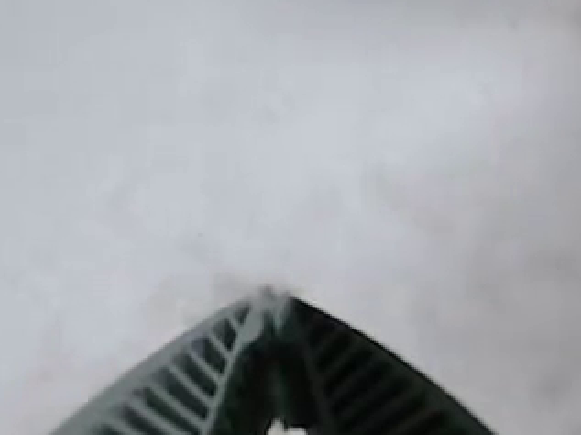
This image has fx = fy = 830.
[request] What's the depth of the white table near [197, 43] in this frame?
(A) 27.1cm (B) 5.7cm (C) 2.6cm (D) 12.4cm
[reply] (A) 27.1cm
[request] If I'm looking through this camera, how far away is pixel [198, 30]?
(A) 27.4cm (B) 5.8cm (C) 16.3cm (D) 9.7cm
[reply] (A) 27.4cm
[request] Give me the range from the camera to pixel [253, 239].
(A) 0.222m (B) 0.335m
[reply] (A) 0.222m
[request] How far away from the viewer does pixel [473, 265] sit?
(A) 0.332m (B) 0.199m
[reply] (B) 0.199m
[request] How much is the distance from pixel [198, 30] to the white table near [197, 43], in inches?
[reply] 0.2in.
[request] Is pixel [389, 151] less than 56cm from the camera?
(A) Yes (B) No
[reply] (A) Yes
